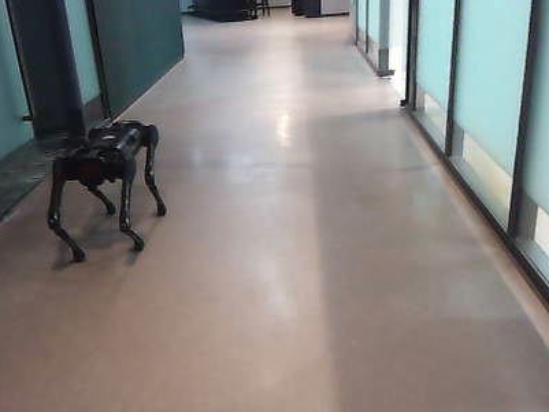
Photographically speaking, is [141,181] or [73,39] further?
[73,39]

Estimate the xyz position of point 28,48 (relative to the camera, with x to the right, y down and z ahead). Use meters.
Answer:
(-1.362, -0.869, 3.429)

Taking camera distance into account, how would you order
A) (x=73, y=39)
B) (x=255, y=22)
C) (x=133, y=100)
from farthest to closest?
(x=255, y=22), (x=133, y=100), (x=73, y=39)

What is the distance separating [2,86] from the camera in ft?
10.271

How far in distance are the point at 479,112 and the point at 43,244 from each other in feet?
6.623

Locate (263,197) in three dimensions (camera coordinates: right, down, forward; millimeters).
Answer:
(-56, -41, 3146)

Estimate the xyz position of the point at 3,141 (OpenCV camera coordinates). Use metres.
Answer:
(-1.378, -0.327, 3.122)

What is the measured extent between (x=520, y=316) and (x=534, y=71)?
33.01 inches

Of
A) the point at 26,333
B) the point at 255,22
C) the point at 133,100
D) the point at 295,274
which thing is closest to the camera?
the point at 26,333

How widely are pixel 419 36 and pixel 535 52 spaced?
1837mm

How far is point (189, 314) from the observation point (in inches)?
83.81

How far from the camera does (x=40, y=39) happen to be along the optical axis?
11.785ft

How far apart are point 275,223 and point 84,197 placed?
110.7 centimetres

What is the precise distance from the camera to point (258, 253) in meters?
2.549

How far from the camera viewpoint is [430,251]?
2.519 m

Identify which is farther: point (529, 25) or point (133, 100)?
point (133, 100)

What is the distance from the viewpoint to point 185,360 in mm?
1876

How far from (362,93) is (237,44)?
243.0 centimetres

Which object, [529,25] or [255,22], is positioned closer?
[529,25]

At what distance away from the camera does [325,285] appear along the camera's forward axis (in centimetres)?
228.2

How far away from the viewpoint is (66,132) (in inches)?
156.43

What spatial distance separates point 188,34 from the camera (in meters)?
7.791

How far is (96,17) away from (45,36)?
0.789m
